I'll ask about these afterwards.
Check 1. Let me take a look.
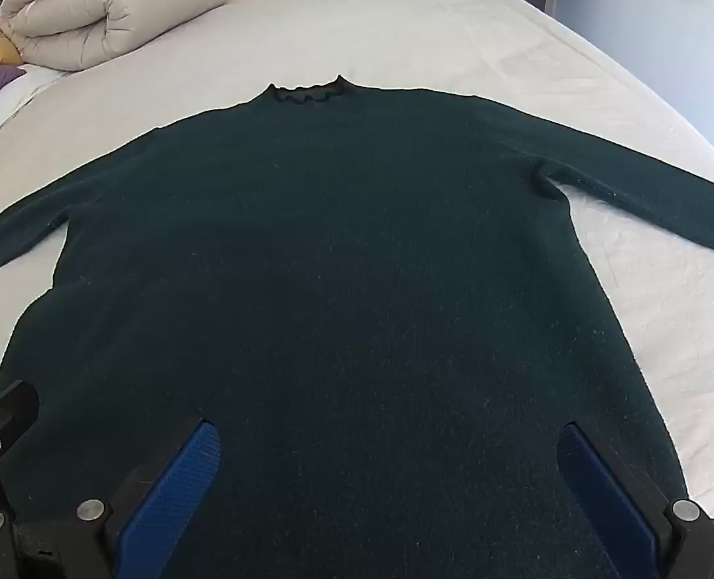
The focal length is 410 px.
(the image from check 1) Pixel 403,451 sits twenty-five centimetres from the camera.
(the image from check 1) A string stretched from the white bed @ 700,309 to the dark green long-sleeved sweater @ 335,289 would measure thirty-seven centimetres.
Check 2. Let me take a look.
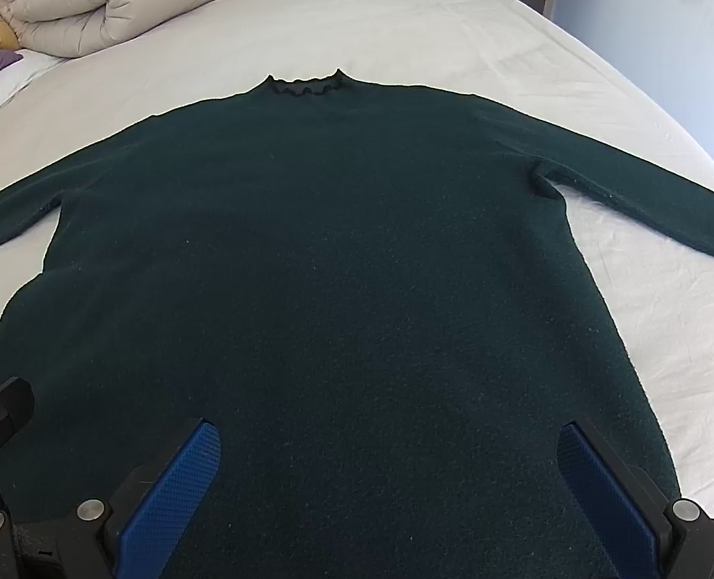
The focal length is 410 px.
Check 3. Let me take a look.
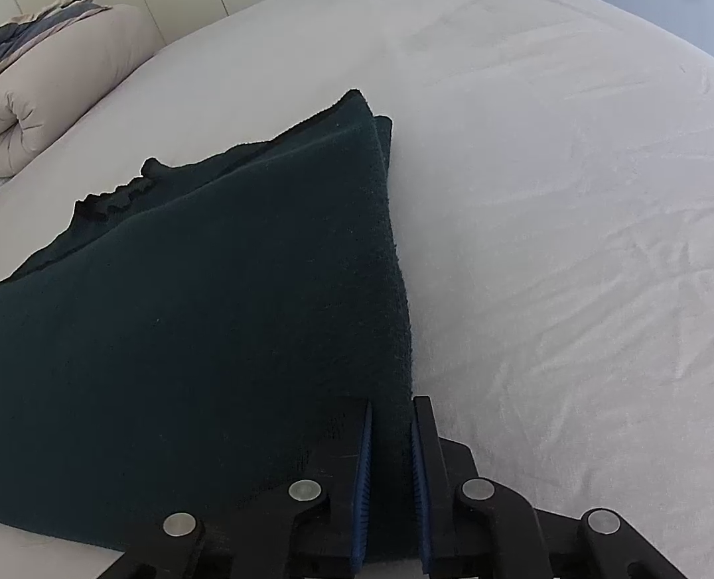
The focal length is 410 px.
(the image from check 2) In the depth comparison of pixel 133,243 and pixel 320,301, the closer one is pixel 320,301.
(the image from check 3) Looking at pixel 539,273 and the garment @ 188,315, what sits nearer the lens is pixel 539,273.
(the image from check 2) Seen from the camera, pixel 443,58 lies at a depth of seventy-one centimetres.
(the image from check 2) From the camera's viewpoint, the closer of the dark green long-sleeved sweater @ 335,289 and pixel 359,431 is pixel 359,431.
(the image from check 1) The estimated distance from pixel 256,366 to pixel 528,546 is twenty-three centimetres.
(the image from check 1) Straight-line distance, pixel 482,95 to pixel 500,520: sixty-one centimetres.
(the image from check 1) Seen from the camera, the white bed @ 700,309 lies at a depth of thirty-two centimetres.
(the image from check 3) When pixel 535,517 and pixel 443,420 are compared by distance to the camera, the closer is pixel 535,517.
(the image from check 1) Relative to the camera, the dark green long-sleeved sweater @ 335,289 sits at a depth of thirty-four centimetres.
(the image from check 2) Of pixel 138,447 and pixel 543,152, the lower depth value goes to pixel 138,447.
